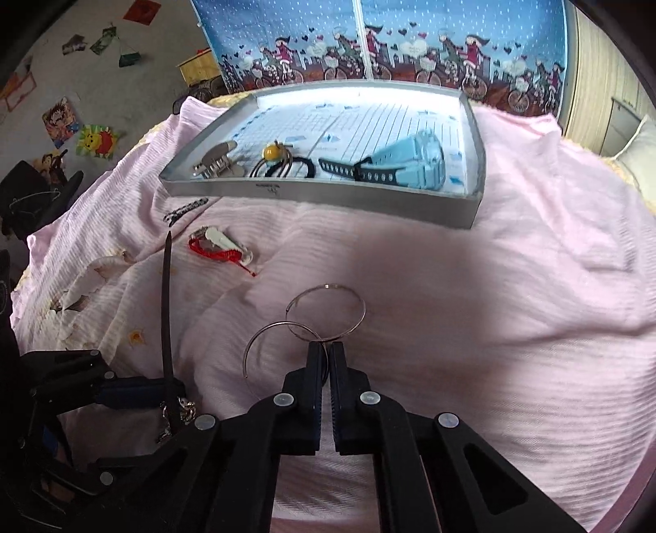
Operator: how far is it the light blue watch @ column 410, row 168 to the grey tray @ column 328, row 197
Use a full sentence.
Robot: A straight line from the light blue watch @ column 410, row 168 to the grey tray @ column 328, row 197 would be 67 millimeters long.
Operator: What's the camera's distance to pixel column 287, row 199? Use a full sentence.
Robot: The distance from the camera to pixel column 287, row 199 is 205 millimeters.
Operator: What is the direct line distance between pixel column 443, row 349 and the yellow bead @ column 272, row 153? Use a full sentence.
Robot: Pixel column 443, row 349 and the yellow bead @ column 272, row 153 sit about 231 millimeters from each other.
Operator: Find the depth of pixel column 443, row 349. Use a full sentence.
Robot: In camera coordinates, pixel column 443, row 349 has a depth of 116 millimeters.
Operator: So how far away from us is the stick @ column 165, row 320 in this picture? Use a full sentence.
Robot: The range from the camera to the stick @ column 165, row 320 is 136 millimeters.
